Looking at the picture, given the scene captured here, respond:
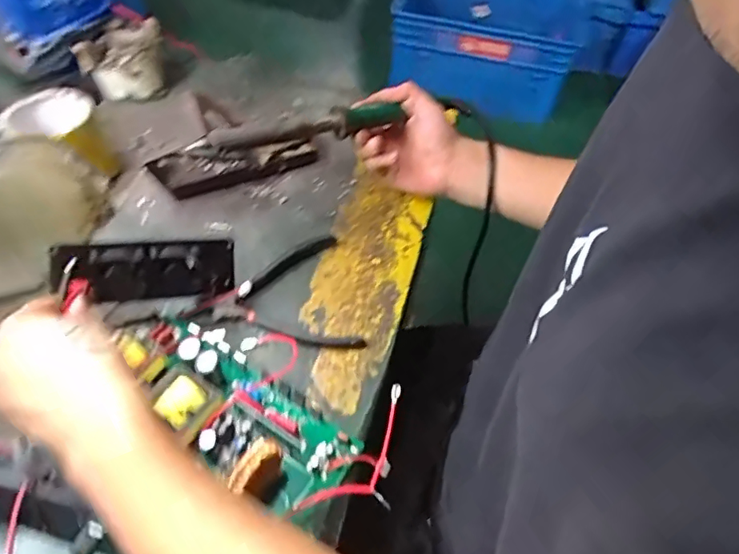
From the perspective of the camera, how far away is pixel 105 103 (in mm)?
608

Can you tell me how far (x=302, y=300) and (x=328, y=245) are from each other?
6.5cm

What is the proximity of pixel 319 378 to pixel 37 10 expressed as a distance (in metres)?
0.489

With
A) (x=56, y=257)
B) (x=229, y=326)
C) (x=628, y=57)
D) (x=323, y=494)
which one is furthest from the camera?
(x=628, y=57)

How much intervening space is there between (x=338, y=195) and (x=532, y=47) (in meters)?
1.270

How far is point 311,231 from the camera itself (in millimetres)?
539

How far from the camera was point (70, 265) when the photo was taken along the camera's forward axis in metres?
0.416

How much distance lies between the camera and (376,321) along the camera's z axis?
48.0 cm

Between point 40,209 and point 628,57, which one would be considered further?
point 628,57

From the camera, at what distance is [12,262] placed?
0.453 meters

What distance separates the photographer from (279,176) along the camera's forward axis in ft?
1.895

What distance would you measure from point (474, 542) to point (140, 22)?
2.108 ft

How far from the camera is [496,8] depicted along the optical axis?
1.742 meters

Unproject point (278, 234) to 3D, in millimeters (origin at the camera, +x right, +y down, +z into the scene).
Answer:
(-90, -42, 538)

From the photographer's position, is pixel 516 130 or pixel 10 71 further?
pixel 516 130

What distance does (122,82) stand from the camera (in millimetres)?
612

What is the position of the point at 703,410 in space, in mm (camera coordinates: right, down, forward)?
(80, 32, 131)

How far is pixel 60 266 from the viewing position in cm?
41.6

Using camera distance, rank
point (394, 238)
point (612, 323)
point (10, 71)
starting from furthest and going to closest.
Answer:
point (10, 71)
point (394, 238)
point (612, 323)

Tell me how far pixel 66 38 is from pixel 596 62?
1862 millimetres

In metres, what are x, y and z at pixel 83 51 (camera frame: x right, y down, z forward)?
(-0.323, -0.255, 0.616)

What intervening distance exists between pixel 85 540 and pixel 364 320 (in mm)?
256

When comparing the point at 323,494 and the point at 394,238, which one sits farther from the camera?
the point at 394,238
